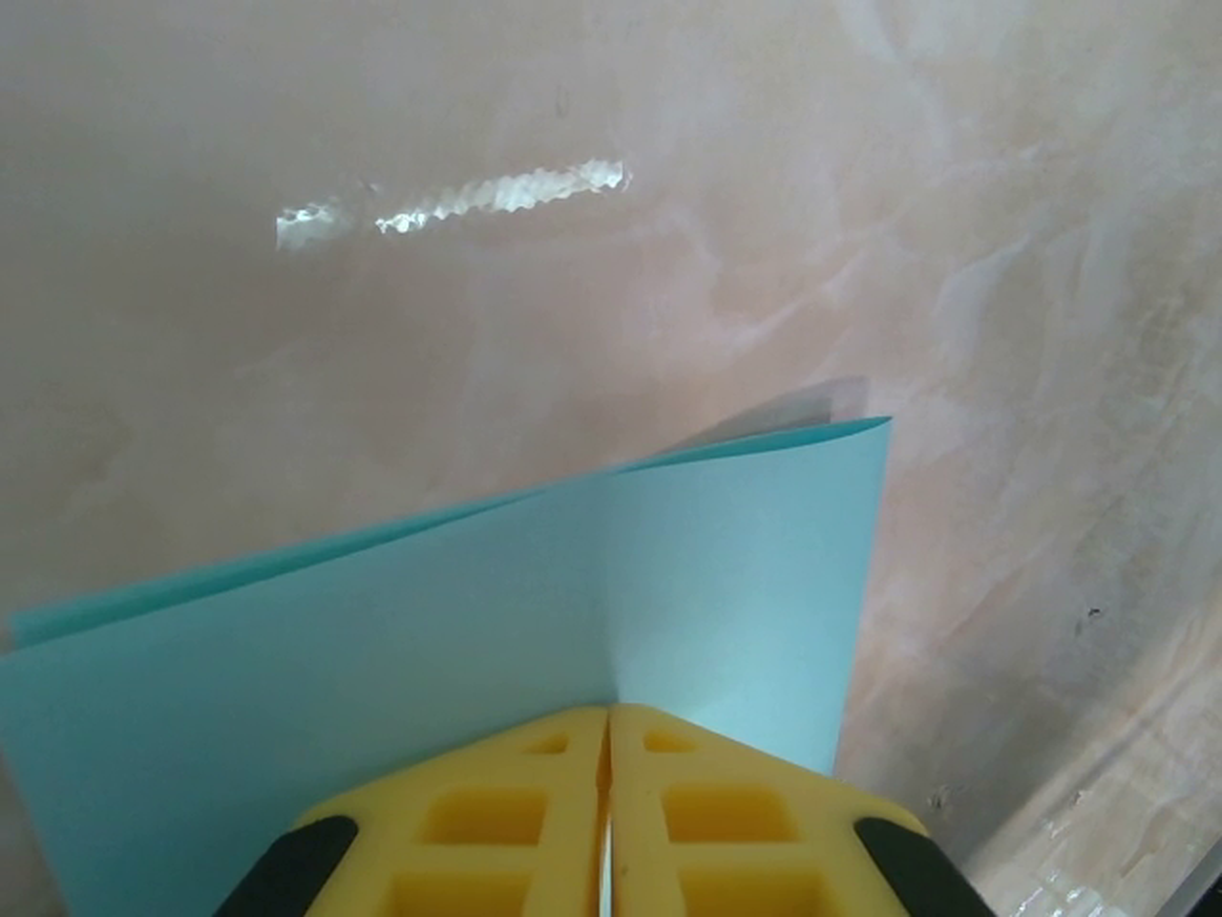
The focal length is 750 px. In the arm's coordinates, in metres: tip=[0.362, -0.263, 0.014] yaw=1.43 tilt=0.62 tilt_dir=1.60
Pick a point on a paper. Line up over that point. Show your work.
Paper: pixel (690, 583)
Where the gripper would land: (605, 739)
Offset right in the image: about 0.010 m
Offset up in the image: about 0.020 m
Image right, in the arm's axes = (cos(yaw), sin(yaw)) = (cos(1.43), sin(1.43)) = (0.140, 0.990)
Image up, in the arm's axes = (-sin(yaw), cos(yaw)) = (-0.990, 0.140)
Move = offset right * image right + offset up * image up = 0.010 * (0.140, 0.990) + 0.020 * (-0.990, 0.140) = (-0.018, 0.013) m
Target = tip + move = (0.362, -0.263) + (-0.018, 0.013) = (0.344, -0.250) m
Distance to move = sqrt((-0.018)^2 + 0.013^2) = 0.022 m
Lined up before moving (within 0.02 m)? 0.022 >= 0.02, so no
